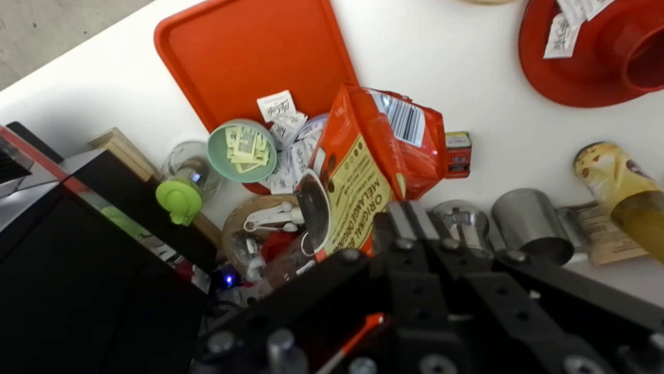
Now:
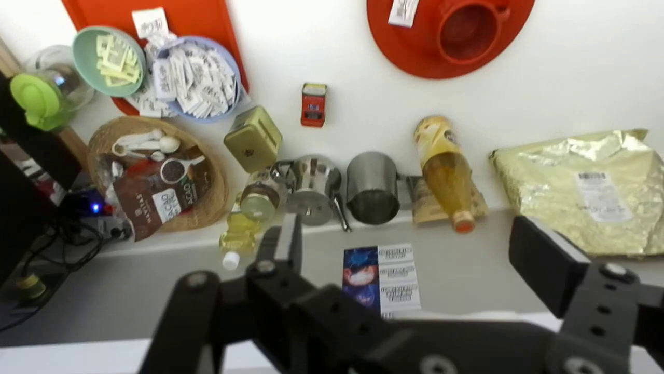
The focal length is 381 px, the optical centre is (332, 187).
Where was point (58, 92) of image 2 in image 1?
[198, 190]
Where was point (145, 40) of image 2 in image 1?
[271, 123]
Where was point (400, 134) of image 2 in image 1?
[555, 166]
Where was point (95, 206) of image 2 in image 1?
[229, 279]
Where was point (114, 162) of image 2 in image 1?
[248, 239]
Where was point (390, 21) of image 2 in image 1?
[546, 55]
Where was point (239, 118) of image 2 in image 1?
hidden
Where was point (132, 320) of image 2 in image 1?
out of view
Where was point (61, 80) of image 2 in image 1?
[197, 176]
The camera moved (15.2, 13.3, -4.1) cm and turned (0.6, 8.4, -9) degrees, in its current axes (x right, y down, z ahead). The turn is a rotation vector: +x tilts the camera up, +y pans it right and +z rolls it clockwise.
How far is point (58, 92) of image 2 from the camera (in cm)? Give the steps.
In image 1: (198, 190)
Lens distortion: small
With the camera's turn undone = (198, 190) rotated by (-0.6, -8.4, 9) degrees = (133, 167)
Shift in x = 133 − 58 = 75 px
Pixels from centre = 133 − 332 = -199 px
Depth = (focal length × move right − pixels from centre × move ahead) / shift = (381 × 15.2 − (-199) × (-4.1)) / 75 = (5791.2 − 815.9) / 75 = 4975.3 / 75 = 66.3 cm
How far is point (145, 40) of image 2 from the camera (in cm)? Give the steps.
In image 1: (271, 123)
Lens distortion: small
With the camera's turn undone = (271, 123) rotated by (-0.6, -8.4, 9) degrees = (223, 112)
Shift in x = 223 − 145 = 78 px
Pixels from centre = 223 − 332 = -109 px
Depth = (focal length × move right − pixels from centre × move ahead) / shift = (381 × 15.2 − (-109) × (-4.1)) / 78 = (5791.2 − 446.9) / 78 = 5344.3 / 78 = 68.5 cm
